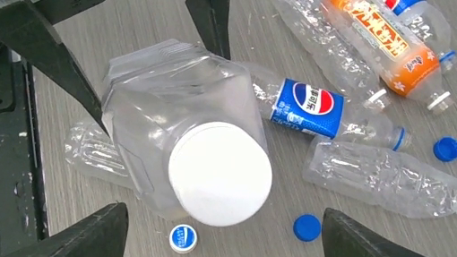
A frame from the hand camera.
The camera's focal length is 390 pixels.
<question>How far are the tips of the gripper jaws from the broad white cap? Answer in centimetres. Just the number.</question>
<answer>1.7</answer>
